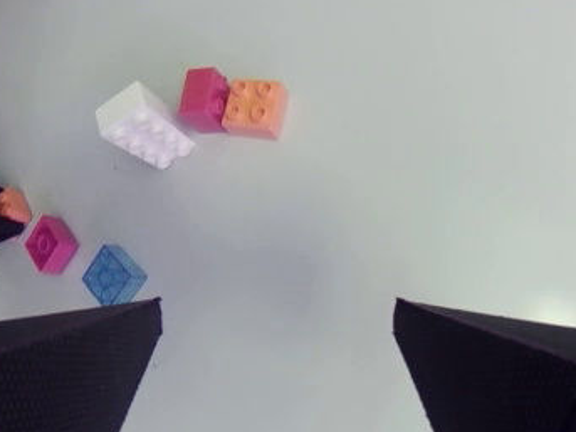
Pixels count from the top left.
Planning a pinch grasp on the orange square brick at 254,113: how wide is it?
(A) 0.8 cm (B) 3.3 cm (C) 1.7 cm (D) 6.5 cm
(B) 3.3 cm

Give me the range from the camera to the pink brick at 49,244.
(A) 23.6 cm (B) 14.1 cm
(A) 23.6 cm

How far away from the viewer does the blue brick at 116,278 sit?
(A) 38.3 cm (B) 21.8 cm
(B) 21.8 cm

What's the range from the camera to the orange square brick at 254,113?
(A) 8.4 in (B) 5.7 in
(A) 8.4 in

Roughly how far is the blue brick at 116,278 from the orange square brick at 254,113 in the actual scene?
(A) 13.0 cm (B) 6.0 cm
(A) 13.0 cm

